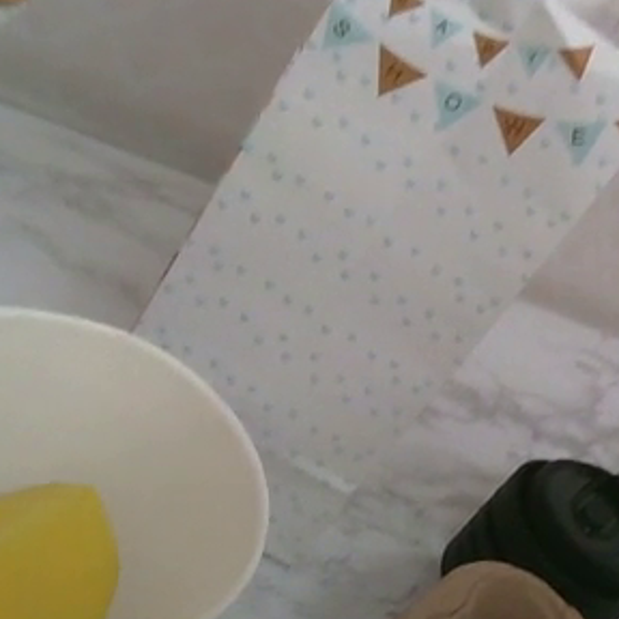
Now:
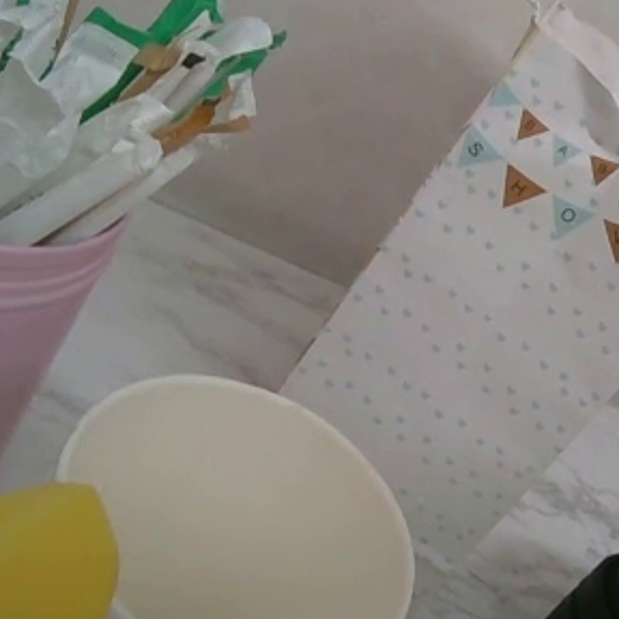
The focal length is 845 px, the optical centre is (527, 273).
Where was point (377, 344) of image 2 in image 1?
[249, 256]
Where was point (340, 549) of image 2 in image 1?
[188, 494]
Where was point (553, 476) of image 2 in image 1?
[469, 381]
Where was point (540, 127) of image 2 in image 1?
[414, 1]
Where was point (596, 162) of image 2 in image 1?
[480, 40]
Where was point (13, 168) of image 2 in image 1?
out of view
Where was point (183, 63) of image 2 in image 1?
out of view
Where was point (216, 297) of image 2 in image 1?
[88, 210]
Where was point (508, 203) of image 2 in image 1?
[383, 90]
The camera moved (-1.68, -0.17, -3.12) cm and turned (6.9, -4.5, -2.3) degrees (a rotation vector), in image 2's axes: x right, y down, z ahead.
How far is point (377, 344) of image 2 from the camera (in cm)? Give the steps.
Match in image 1: (249, 256)
Lens distortion: small
Corrected for the turn = (249, 256) rotated by (-6.9, 4.5, 2.3) degrees = (319, 348)
Disparity in x = 319 − 377 = -58 px
Pixels from centre = 319 − 527 = -208 px
Depth = (focal length × move right − pixels from centre × move ahead) ÷ disparity = (845 × (-1.68) − (-208) × (-3.12)) ÷ (-58) = (-1419.6 − 648.96) ÷ (-58) = -2068.56 ÷ (-58) = 35.7 cm
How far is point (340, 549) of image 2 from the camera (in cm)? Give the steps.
Match in image 1: (188, 494)
Lens distortion: small
Corrected for the turn = (188, 494) rotated by (-6.9, 4.5, 2.3) degrees = (241, 586)
Disparity in x = 241 − 340 = -99 px
Pixels from centre = 241 − 527 = -286 px
Depth = (focal length × move right − pixels from centre × move ahead) ÷ disparity = (845 × (-1.68) − (-286) × (-3.12)) ÷ (-99) = (-1419.6 − 892.32) ÷ (-99) = -2311.92 ÷ (-99) = 23.4 cm
